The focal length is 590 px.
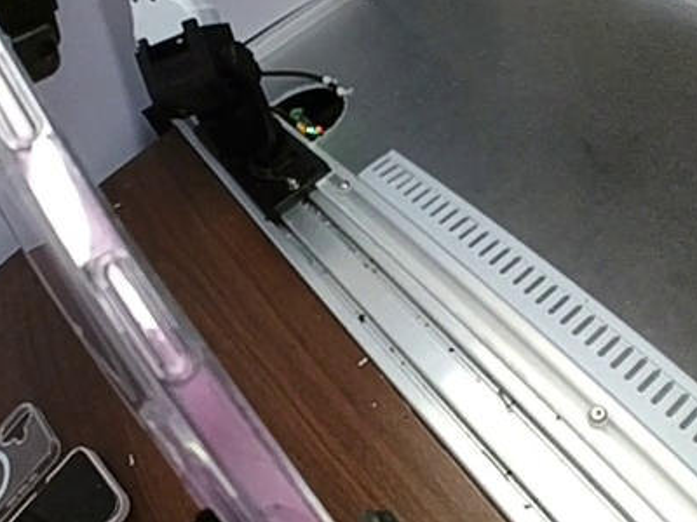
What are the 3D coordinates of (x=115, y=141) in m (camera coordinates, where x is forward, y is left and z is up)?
(0.687, 0.291, 0.150)

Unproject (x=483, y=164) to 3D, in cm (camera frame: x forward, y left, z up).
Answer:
(44.9, -10.7, 7.5)

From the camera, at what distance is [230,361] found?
419 millimetres

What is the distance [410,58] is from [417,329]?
0.31m

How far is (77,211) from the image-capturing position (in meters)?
0.08

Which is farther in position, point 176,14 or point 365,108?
point 365,108

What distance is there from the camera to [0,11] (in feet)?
0.54

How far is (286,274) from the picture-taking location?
454 millimetres

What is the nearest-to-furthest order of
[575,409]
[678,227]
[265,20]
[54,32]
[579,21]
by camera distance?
[54,32] < [575,409] < [678,227] < [579,21] < [265,20]

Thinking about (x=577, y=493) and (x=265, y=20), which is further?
(x=265, y=20)

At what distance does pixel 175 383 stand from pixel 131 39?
659mm

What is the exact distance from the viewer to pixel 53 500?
1.239 ft

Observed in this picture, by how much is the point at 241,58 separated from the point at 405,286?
0.763 ft

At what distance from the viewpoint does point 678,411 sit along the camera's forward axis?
0.941 feet

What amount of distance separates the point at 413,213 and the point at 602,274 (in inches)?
5.96

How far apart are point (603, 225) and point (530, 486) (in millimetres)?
182

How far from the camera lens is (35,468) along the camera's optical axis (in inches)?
15.93

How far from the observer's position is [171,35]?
1.416 feet

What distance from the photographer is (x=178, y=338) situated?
80 millimetres

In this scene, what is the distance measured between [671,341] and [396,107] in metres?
0.33

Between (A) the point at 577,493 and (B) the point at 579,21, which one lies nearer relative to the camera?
(A) the point at 577,493

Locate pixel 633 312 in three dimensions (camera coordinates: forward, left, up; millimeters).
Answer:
(332, -175, -32)

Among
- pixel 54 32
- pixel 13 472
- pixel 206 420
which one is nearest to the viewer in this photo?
pixel 206 420
